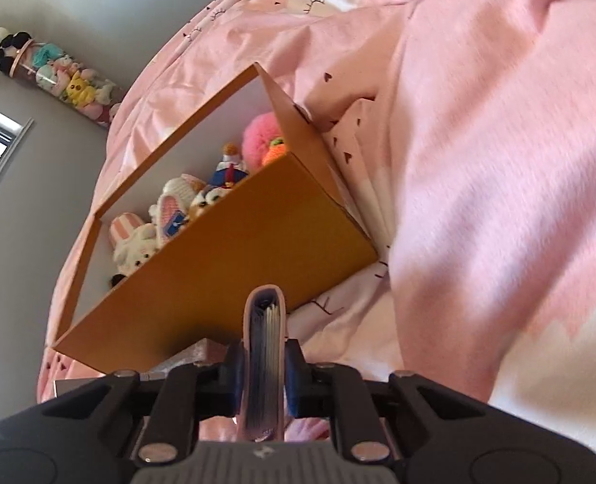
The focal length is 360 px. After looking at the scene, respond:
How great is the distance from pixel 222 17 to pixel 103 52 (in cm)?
144.9

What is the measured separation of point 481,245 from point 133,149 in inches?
25.07

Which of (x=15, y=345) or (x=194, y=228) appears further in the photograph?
(x=15, y=345)

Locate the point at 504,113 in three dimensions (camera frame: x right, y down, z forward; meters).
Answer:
(0.080, -0.050, 0.116)

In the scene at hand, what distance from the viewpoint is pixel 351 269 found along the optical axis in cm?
26.9

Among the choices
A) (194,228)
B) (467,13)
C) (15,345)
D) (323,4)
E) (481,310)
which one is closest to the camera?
(481,310)

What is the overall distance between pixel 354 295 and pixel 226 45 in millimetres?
484

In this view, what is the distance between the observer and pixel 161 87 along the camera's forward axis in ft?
2.02

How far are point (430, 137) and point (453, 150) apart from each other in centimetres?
1.9

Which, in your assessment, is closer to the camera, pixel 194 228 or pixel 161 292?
pixel 194 228

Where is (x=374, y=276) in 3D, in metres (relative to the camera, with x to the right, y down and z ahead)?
(0.057, 0.025, 0.263)

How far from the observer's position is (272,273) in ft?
0.84

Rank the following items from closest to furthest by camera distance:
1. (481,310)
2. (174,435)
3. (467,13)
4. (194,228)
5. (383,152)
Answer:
(174,435), (481,310), (467,13), (194,228), (383,152)

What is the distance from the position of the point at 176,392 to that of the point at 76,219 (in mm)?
1851

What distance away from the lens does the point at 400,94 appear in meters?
0.21

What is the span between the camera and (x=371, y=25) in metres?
0.38

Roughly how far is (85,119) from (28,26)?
0.77 m

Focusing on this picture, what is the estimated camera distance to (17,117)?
146.5 centimetres

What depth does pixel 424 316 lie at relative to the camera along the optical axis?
156mm

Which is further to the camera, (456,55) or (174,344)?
(174,344)

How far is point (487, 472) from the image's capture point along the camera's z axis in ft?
0.15

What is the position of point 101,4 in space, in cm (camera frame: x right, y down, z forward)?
(-105.5, -137.0, 147.4)

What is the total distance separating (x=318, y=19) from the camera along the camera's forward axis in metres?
0.46
